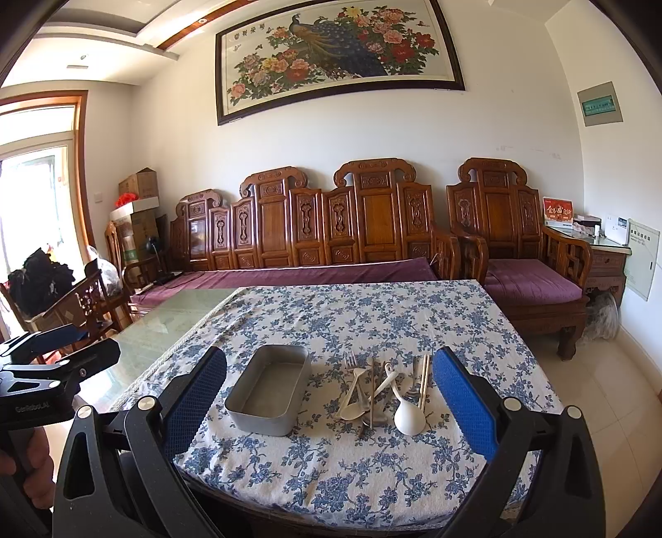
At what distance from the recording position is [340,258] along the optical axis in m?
1.637

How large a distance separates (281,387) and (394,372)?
238mm

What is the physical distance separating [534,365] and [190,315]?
1111mm

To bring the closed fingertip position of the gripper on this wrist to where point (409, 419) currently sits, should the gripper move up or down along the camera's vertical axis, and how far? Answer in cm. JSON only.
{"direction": "down", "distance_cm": 19.4}

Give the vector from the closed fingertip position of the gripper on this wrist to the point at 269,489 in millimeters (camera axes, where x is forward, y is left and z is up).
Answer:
(146, 90, -276)

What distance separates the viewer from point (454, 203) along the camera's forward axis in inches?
56.06

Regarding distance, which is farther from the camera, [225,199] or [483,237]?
[225,199]

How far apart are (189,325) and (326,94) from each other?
5.287 feet

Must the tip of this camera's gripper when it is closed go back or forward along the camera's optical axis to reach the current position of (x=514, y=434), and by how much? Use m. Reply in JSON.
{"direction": "back", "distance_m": 0.078}

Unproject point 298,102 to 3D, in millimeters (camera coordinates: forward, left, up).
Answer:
(1466, 220, 1241)

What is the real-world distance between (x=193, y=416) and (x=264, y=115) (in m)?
1.970

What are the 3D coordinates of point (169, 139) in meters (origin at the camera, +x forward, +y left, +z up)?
(1.736, 1.463, 1.285)

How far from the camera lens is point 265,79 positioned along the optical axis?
4.635 feet

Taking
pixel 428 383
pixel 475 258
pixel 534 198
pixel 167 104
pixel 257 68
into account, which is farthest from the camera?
pixel 167 104

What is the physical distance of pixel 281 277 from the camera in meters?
1.498

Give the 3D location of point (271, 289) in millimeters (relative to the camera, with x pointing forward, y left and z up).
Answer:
(1039, 239, -43)

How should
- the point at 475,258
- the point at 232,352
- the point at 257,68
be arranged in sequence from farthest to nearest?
the point at 257,68 → the point at 475,258 → the point at 232,352

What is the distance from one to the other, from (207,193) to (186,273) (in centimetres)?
68.6

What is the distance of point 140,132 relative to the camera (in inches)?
68.97

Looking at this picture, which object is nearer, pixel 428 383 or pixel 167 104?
pixel 428 383

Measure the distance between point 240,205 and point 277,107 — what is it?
78.7 cm

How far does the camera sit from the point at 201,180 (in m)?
1.816

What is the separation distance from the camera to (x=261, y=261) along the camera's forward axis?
5.819 feet

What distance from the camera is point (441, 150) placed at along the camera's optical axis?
138.5cm

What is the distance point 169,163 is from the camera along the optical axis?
1.818 m

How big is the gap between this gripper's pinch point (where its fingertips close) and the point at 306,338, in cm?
56.0

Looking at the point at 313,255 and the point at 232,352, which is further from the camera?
the point at 313,255
